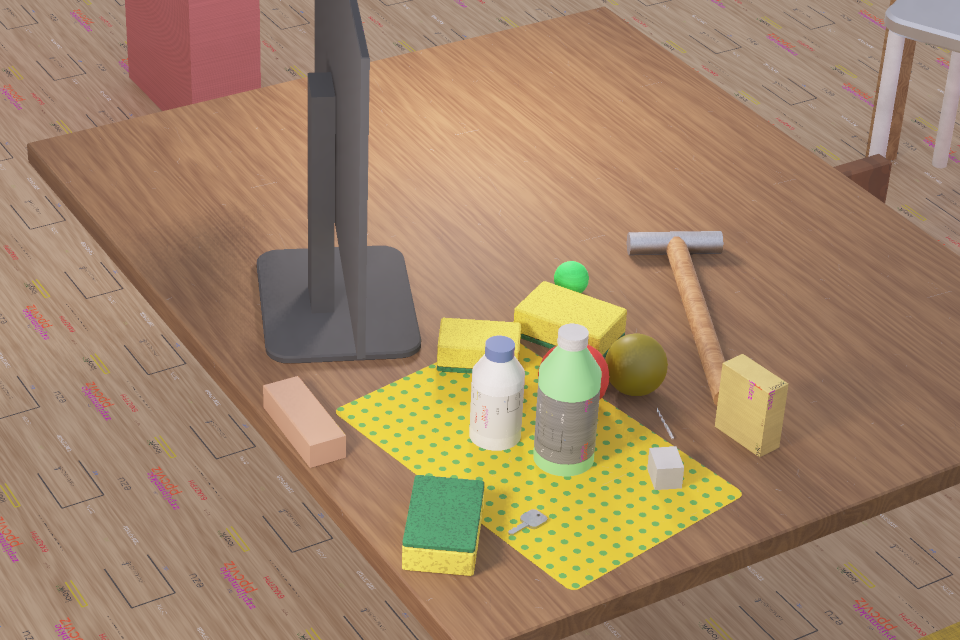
**how far away is the ball @ x=636, y=364 from the camera in this shot
Answer in feet. Return JSON.**
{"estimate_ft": 7.5}

**What's the camera's distance to the bottle @ x=497, y=396 in feet? Return JSON.**
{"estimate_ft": 7.2}

**Please report the distance between the lens and the block @ x=304, y=421. Answer in feet. Return JSON.**
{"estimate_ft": 7.3}

**What's the range from the camera to the box @ x=751, y=405 in feet? Return JSON.**
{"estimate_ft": 7.3}

**Depth to point x=594, y=348, please. Answer in feet. Return JSON.**
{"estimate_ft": 7.5}

**Point x=653, y=247 — depth in feet? Return JSON.**
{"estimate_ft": 8.4}

**How far is the ball @ x=636, y=364 to the bottle @ x=497, y=396 in feet? Return JSON.**
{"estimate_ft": 0.6}

**Compare the depth of point x=593, y=433 and point x=177, y=547. Which is farther? Return JSON.**
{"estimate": "point x=177, y=547"}

